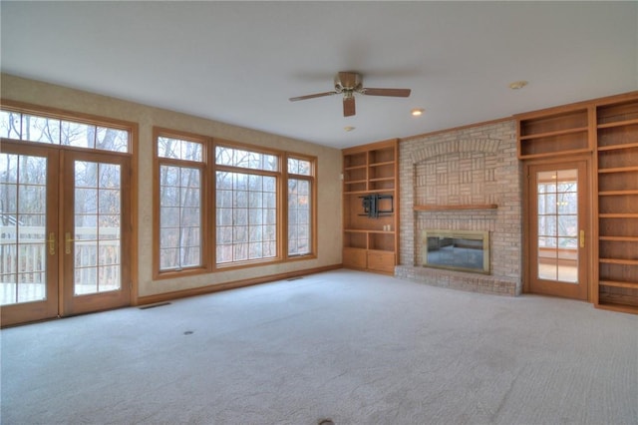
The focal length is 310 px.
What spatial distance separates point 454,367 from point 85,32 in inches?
176

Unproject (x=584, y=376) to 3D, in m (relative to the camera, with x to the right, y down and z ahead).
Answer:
(2.19, 1.35, 2.53)

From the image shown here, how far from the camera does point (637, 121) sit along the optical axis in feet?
13.7

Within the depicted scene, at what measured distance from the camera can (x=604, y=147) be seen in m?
4.38

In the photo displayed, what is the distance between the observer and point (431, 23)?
8.77 ft

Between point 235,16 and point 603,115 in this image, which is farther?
point 603,115

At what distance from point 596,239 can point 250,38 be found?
5267 mm

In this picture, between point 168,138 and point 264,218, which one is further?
point 264,218

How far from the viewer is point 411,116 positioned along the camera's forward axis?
5.12m

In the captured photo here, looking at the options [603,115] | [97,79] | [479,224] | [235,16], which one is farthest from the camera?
[479,224]

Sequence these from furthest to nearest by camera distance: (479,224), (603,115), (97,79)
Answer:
(479,224) → (603,115) → (97,79)

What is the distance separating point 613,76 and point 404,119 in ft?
8.59

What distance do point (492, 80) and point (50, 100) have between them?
5.54 metres

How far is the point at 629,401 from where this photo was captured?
220 centimetres

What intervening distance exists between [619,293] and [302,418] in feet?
16.5

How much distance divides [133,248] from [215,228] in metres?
1.30

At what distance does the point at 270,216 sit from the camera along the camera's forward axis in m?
6.38

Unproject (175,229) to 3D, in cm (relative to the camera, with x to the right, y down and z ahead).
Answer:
(-233, 28, 500)

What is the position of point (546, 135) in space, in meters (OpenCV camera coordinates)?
(3.59, -1.22, 4.84)

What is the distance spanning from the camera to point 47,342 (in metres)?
3.21

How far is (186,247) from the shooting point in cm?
512

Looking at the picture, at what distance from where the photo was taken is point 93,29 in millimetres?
2754

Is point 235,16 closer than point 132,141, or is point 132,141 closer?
point 235,16
